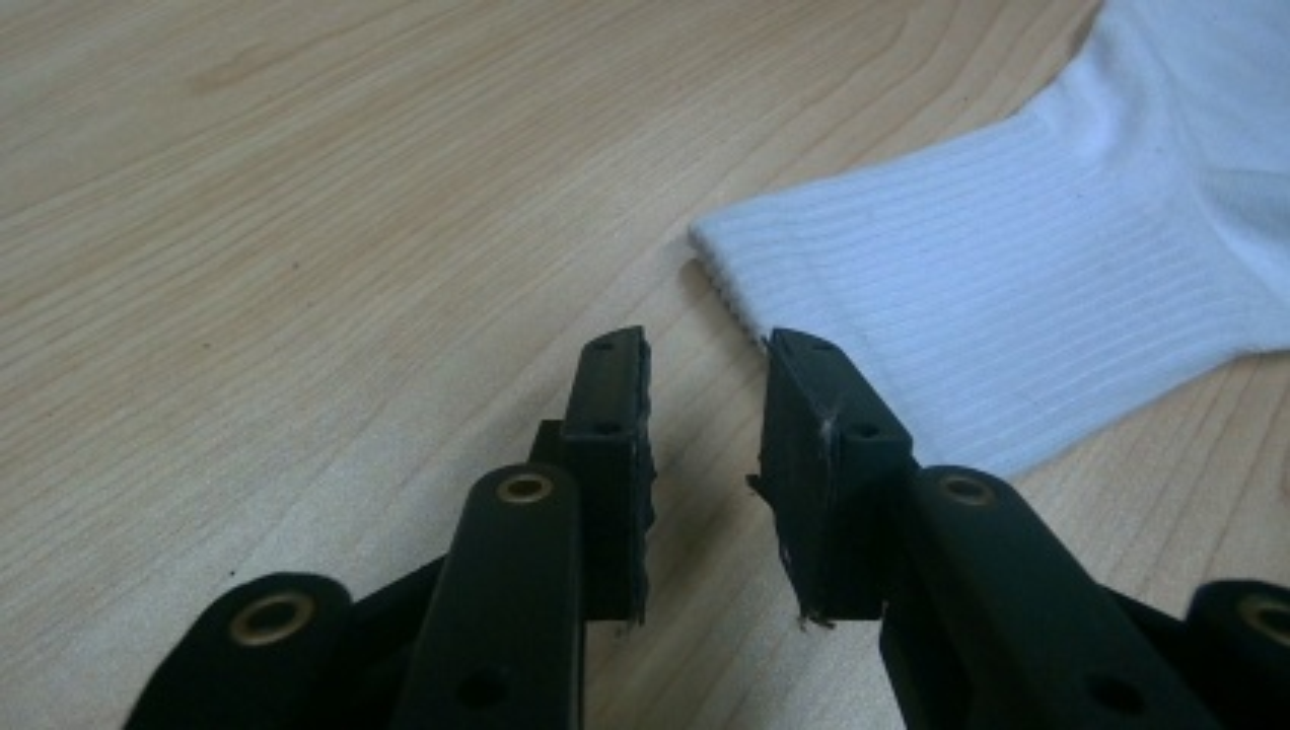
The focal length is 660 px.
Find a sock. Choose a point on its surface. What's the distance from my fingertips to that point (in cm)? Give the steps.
Where the fingertips would meet: pixel (701, 409), depth ≈ 11.4 cm
Sock: pixel (1042, 266), depth ≈ 14.1 cm
Ahead = object depth - fingertip depth = 14.1 - 11.4 = 2.7 cm
Right of the fingertips ≈ 7.6 cm
Down from the fingertips ≈ -2.9 cm
Straight-line distance = sqrt(ahead^2 + right^2 + down^2) = sqrt(2.7^2 + 7.6^2 + (-2.9)^2) = 8.6 cm
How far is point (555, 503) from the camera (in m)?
0.069
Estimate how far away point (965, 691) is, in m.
0.058
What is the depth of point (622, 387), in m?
0.084
